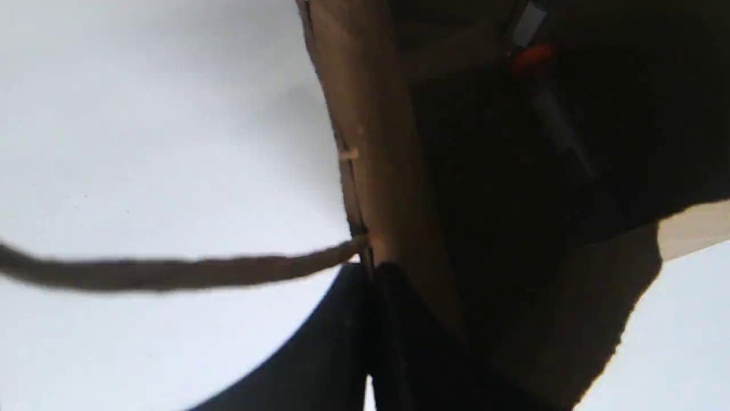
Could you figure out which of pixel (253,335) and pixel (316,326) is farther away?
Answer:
pixel (253,335)
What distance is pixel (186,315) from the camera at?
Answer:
about 0.373 m
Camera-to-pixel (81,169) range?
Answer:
about 0.383 m
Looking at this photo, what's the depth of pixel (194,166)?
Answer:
about 0.395 m
